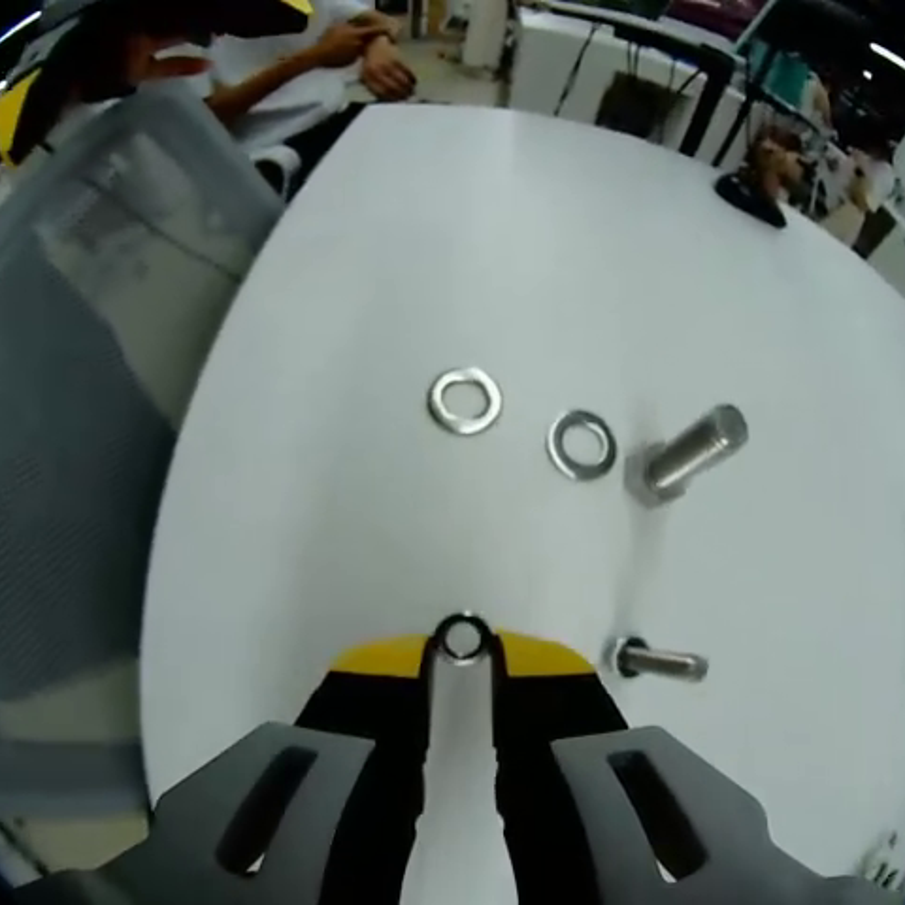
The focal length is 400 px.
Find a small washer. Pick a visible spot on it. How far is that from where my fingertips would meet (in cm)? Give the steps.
Where the fingertips would meet: pixel (461, 644), depth: about 12.5 cm
Small washer: pixel (466, 376), depth: about 19.6 cm
Ahead = object depth - fingertip depth = 19.6 - 12.5 = 7.1 cm
Right of the fingertips: about 0.5 cm
Down from the fingertips: about -10.4 cm
Distance = sqrt(ahead^2 + right^2 + down^2) = sqrt(7.1^2 + 0.5^2 + (-10.4)^2) = 12.6 cm
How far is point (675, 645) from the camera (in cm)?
15.3
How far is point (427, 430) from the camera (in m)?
0.187
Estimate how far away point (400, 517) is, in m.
0.172
